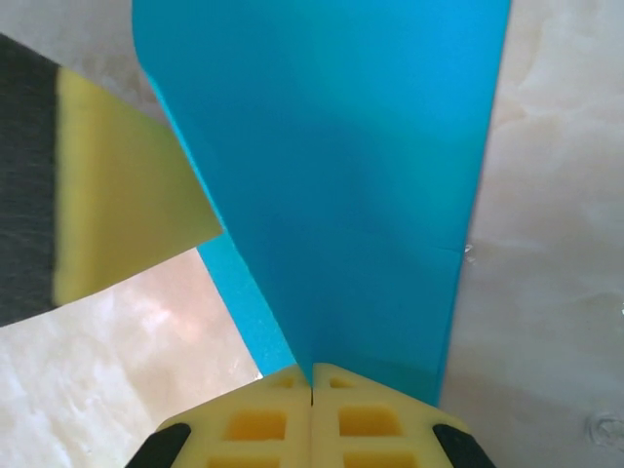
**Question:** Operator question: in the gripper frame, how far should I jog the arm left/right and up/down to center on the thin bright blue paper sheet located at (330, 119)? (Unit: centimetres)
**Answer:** right by 0.5 centimetres / up by 5.6 centimetres

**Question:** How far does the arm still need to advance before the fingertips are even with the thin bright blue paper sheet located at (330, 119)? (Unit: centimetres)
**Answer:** 4.3 centimetres

